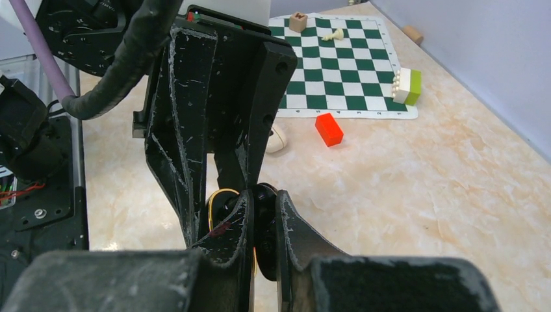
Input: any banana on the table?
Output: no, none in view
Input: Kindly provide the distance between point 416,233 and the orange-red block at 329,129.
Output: roughly 7.9in
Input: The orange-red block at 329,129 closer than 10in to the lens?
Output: no
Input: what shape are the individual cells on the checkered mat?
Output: square
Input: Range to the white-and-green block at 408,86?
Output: roughly 20.0in
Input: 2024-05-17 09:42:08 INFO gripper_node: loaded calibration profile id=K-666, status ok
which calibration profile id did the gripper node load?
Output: It loaded calibration profile K-666.
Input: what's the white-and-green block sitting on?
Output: the edge of the checkered mat
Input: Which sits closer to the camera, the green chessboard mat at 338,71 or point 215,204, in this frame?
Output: point 215,204
